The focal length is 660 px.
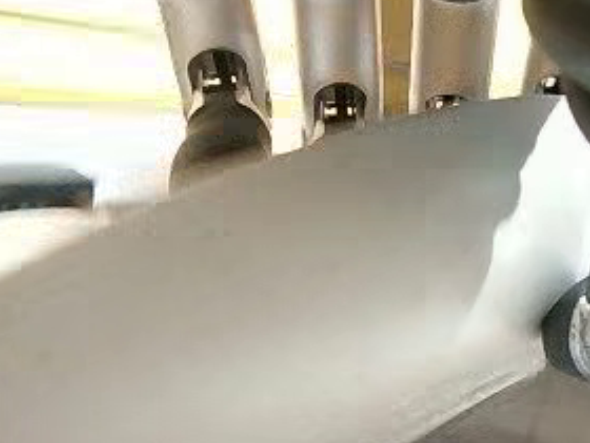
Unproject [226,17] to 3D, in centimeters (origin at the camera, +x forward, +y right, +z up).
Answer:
(13.1, -1.3, 3.9)

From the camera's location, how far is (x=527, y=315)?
0.109m

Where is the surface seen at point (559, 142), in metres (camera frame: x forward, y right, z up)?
(0.103, 0.043, 0.013)

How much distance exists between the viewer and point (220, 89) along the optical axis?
0.454ft

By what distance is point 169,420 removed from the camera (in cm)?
8.8

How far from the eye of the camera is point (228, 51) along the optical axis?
135mm

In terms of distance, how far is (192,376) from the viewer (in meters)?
0.088

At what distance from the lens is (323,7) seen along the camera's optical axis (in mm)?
133

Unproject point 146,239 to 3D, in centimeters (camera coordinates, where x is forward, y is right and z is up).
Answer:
(8.1, -1.7, -0.2)

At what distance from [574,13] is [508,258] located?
53 millimetres

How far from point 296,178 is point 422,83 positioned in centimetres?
7.1

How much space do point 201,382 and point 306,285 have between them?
0.74 inches

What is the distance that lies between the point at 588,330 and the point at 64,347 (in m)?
0.072

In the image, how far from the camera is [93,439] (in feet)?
0.281

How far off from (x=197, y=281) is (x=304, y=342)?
0.72 inches

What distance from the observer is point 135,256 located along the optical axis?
3.21 inches

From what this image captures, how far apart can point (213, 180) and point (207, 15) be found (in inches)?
2.26

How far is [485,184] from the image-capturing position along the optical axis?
10.0cm
